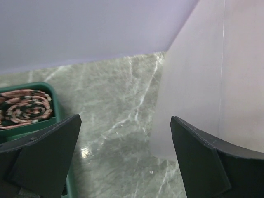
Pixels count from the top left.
| camera depth of the point at x=70, y=23 | 277mm |
| the point at x=132, y=59 range from camera | 403mm |
| spatial distance the point at x=78, y=67 to the point at x=155, y=27 | 194mm |
| viewer distance to the point at x=155, y=27 | 337mm |
| depth at the point at x=201, y=146 | 85mm |
| camera-to-point at x=78, y=67 distance | 376mm |
| nearest pick (the point at x=35, y=151, the point at x=60, y=21) | the point at x=35, y=151 |
| Euclidean the point at x=70, y=23–the point at x=35, y=151 | 259mm |
